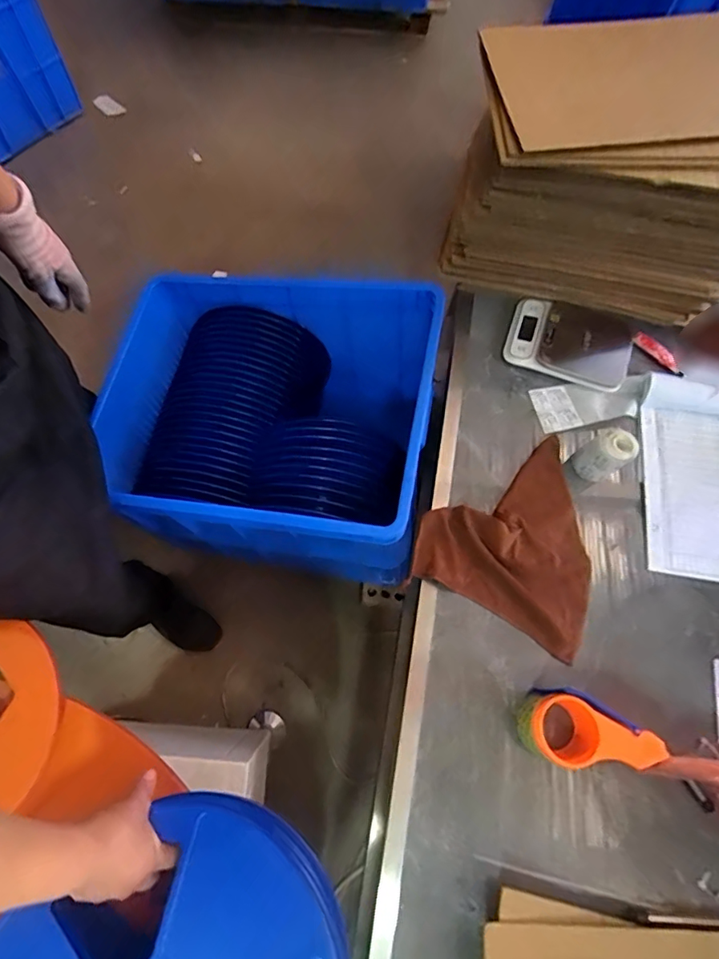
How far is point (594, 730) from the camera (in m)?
0.58
